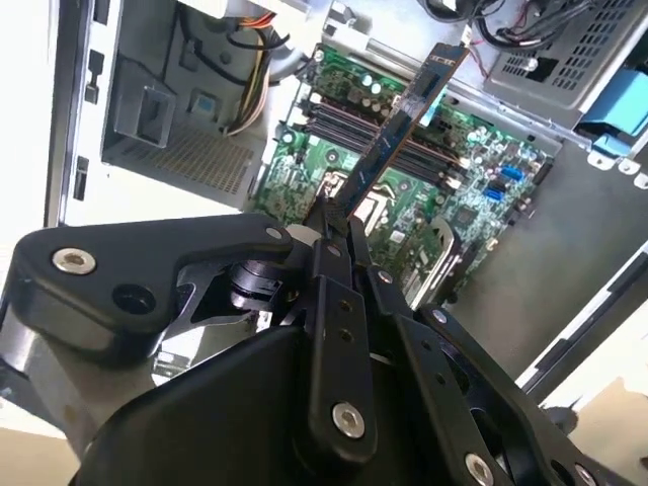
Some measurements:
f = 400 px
Compare the depth of the spot at pixel (178, 263) and the spot at pixel (465, 313); which is closer to the camera? -> I'd say the spot at pixel (178, 263).
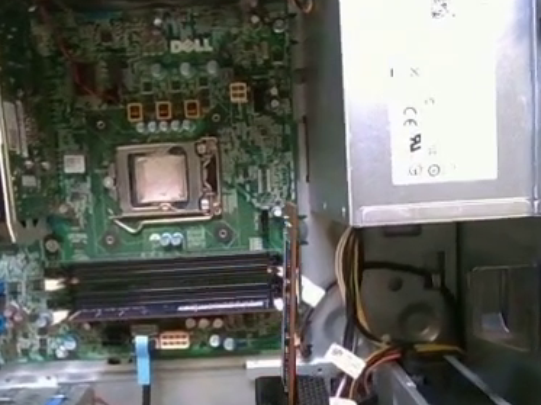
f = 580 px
Compare the depth of the spot at pixel (9, 7) and the spot at pixel (300, 169); which is closer to the camera? -> I'd say the spot at pixel (9, 7).
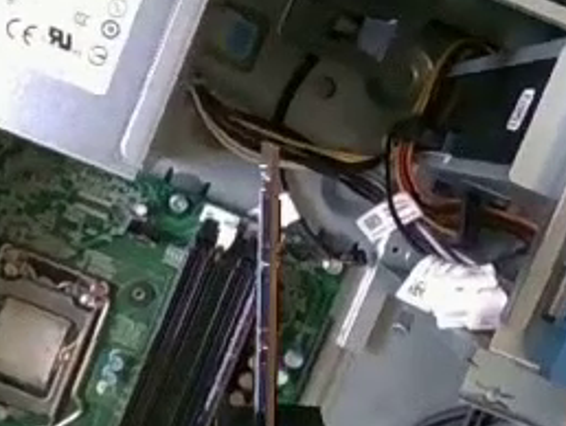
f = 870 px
Compare the depth of the spot at pixel (7, 99) and the spot at pixel (211, 396); which is closer to the camera? -> I'd say the spot at pixel (7, 99).
